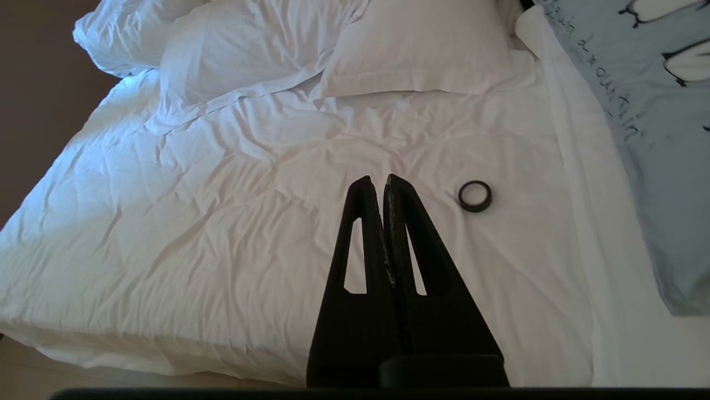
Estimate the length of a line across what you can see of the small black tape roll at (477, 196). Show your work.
True span ≈ 5.5 cm
Edges: (458, 196), (491, 196)
Span in the image = 491 - 458 = 33 px
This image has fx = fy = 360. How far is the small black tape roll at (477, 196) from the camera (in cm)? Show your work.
Depth = focal length × true span / span in the image = 360 × 5.5 / 33 = 60.0 cm
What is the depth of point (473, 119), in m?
0.732
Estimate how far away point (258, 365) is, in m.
0.650
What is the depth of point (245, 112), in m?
1.026
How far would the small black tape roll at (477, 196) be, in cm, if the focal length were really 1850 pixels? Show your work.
Depth = focal length × true span / span in the image = 1850 × 5.5 / 33 = 308.3 cm
